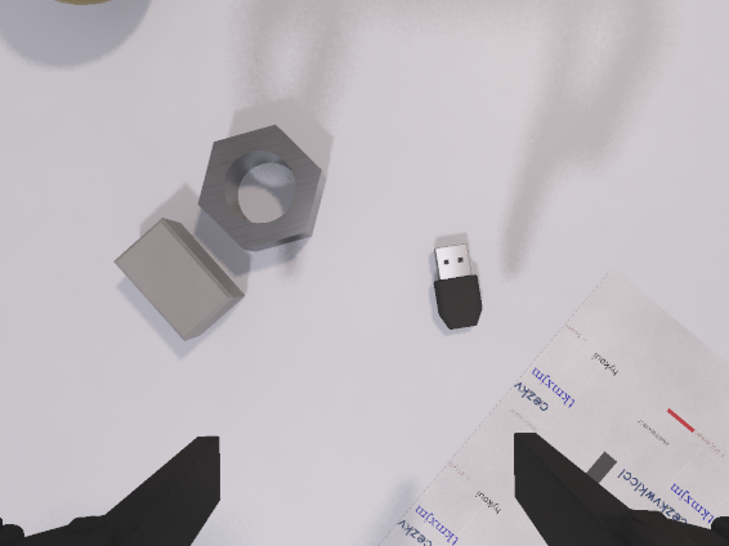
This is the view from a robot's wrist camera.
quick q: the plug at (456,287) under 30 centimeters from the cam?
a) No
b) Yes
b
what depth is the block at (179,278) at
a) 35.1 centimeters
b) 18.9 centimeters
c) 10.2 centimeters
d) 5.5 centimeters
b
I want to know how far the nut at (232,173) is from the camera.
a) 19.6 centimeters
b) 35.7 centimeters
a
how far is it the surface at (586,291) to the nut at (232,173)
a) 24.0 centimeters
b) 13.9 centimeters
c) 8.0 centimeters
b
